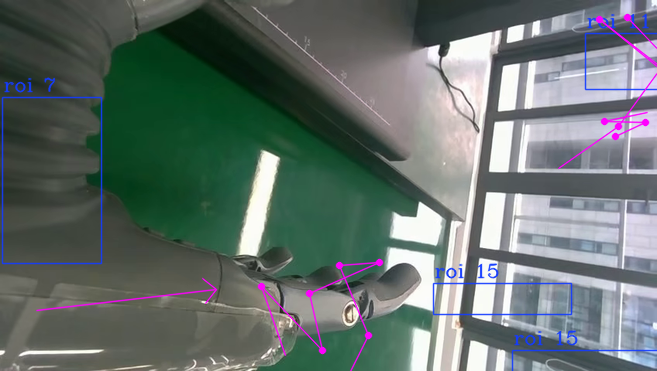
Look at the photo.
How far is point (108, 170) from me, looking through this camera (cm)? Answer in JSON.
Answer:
{"value_cm": 22}
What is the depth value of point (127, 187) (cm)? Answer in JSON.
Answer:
{"value_cm": 23}
